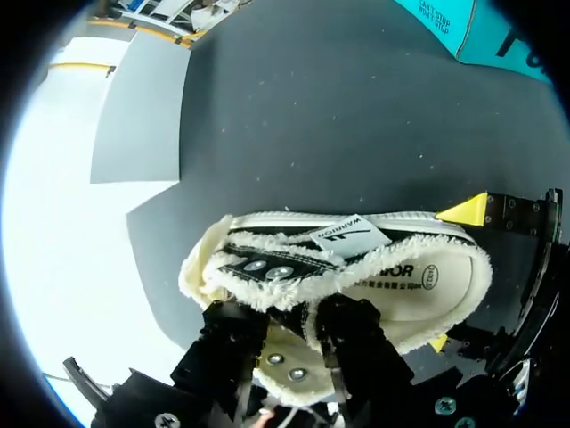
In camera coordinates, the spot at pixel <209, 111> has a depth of eight inches.
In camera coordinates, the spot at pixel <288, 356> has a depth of four inches.
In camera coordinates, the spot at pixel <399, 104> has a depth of four inches.
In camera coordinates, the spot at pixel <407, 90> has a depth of four inches.
